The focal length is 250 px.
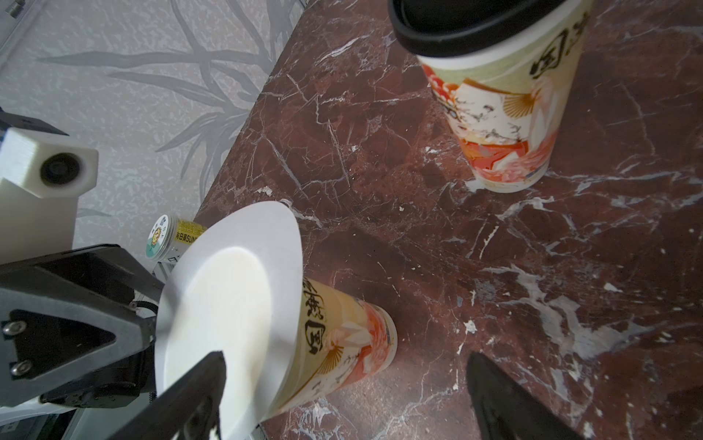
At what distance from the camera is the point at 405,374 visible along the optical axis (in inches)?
8.89

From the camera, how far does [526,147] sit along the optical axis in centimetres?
16.5

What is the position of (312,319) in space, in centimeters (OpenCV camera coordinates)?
(-1.6, 4.9, 13.3)

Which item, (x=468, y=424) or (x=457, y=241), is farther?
(x=457, y=241)

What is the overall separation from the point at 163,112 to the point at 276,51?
1.056 feet

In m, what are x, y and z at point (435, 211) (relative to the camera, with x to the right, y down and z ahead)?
(0.097, -0.010, 0.259)

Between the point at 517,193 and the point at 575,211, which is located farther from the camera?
the point at 517,193

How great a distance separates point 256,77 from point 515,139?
67.2 centimetres

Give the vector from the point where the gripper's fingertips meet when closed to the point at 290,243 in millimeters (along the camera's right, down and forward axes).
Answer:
(-26, -41, 21)

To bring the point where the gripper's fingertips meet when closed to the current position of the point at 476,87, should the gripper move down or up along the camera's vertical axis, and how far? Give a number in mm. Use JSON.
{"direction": "up", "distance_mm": 113}

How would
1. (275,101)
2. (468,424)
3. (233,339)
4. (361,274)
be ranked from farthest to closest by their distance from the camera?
(275,101), (361,274), (468,424), (233,339)

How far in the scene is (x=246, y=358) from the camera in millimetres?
107

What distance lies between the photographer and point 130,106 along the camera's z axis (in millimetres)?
504

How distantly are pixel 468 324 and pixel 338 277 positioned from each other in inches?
5.77

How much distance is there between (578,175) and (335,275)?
0.809 feet

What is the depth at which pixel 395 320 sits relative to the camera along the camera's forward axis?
0.807ft

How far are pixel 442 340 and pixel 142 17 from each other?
0.72 meters

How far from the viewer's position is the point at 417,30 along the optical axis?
0.371ft

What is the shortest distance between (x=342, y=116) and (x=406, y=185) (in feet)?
0.58

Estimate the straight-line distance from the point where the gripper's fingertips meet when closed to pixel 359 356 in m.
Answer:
0.09

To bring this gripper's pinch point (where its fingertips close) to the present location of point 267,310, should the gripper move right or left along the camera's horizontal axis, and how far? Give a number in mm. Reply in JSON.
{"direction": "left", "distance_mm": 34}

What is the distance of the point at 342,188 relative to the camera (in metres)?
0.34

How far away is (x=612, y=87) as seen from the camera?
0.679 ft

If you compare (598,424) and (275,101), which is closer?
(598,424)

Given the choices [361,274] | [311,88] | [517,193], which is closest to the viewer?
[517,193]

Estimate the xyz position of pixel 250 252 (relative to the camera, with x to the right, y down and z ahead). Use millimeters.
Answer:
(-48, 15, 127)

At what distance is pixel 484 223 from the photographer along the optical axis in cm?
22.9
